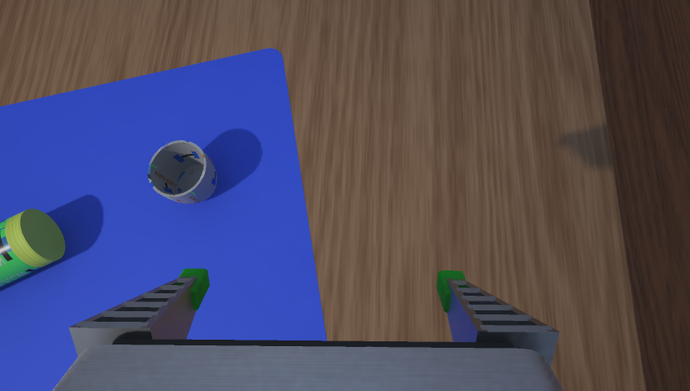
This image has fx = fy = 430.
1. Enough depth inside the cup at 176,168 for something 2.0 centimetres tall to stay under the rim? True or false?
True
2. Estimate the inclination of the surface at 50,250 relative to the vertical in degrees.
0 deg
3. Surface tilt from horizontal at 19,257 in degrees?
49 deg
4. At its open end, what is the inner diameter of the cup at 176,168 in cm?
5.2 centimetres
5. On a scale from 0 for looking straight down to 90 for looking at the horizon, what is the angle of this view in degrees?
18 deg
